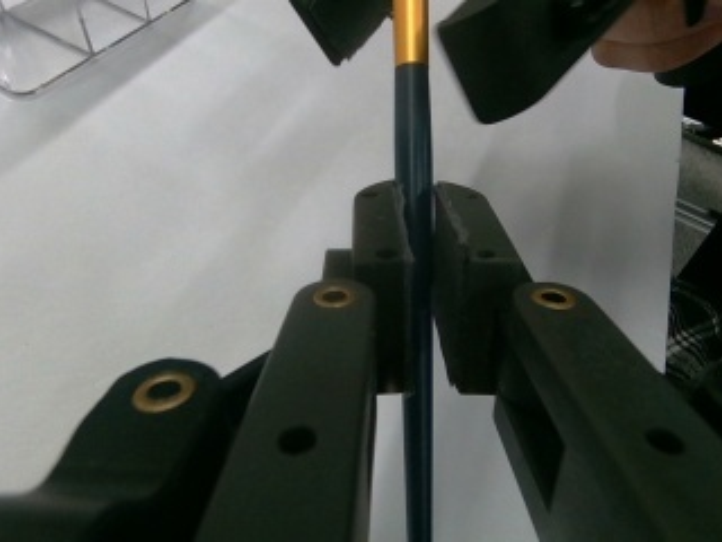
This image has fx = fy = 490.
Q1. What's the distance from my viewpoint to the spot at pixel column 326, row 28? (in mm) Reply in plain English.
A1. Approximately 136 millimeters.

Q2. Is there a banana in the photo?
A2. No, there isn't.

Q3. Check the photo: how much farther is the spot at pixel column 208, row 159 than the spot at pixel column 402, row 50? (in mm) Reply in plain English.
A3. The spot at pixel column 208, row 159 is farther by 134 millimeters.

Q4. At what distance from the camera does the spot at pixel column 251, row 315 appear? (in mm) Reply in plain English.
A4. 190 millimeters from the camera.

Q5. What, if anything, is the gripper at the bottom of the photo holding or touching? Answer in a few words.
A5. A thin dark blue rod with a gold section

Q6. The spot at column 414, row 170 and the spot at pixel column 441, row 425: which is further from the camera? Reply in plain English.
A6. That's the spot at pixel column 441, row 425.

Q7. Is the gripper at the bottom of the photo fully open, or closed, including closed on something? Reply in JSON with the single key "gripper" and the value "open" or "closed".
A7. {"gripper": "closed"}

